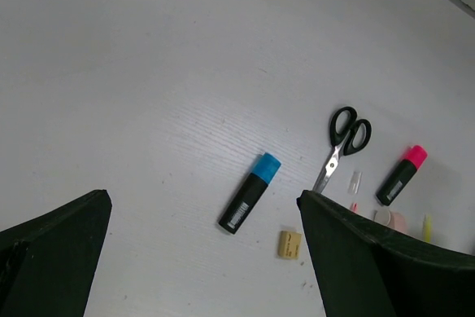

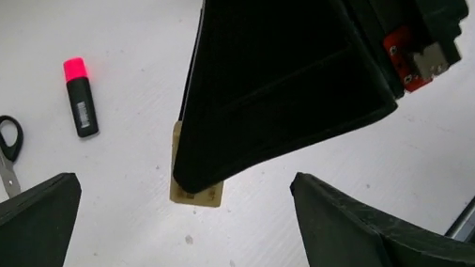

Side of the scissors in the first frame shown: right.
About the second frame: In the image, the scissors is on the left.
